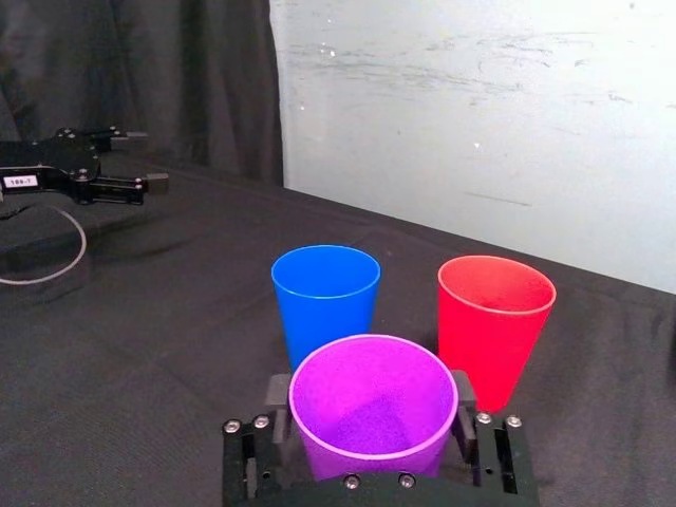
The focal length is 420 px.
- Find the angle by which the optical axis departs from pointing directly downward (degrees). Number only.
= 63
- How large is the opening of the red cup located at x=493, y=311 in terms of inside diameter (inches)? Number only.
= 2.4
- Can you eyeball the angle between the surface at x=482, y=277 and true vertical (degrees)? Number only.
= 2
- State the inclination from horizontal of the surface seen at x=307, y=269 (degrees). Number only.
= 86
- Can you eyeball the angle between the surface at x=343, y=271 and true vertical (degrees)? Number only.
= 3
